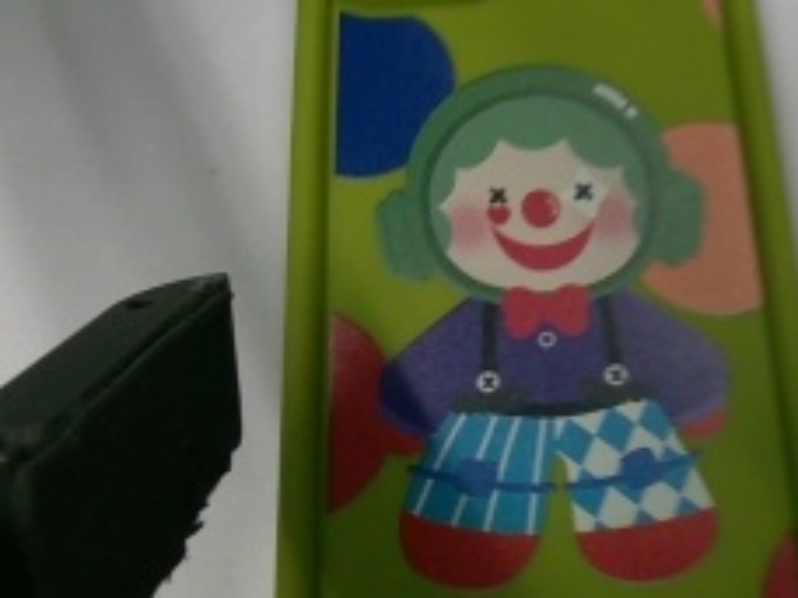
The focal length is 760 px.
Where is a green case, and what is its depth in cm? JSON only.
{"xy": [558, 501], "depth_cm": 10.1}
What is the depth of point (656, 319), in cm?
10.8
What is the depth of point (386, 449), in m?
0.104
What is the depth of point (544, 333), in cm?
10.8
